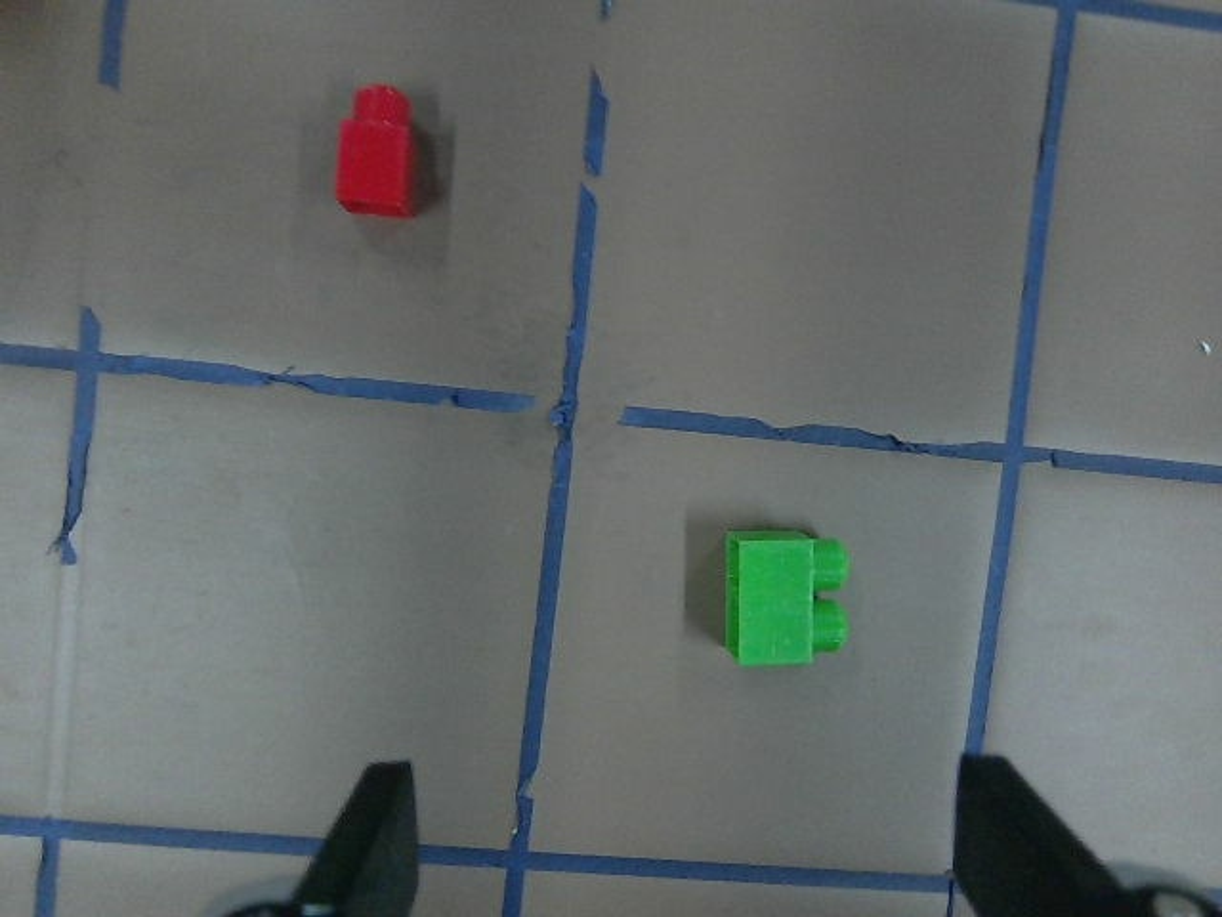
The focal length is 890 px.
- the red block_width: 34 millimeters.
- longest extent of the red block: 60 millimeters.
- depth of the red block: 411 millimeters.
